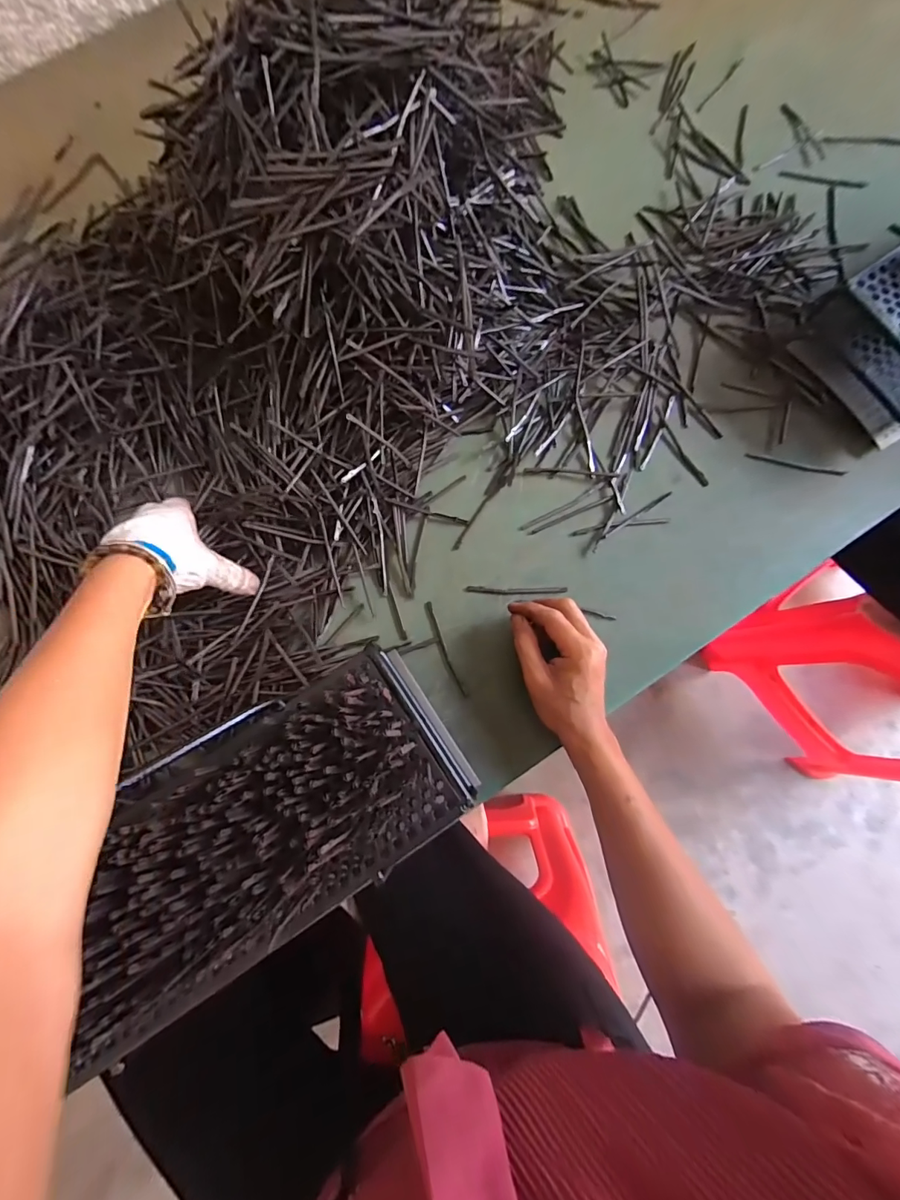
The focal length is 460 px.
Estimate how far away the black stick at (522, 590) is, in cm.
44.6
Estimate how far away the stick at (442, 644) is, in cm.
43.6
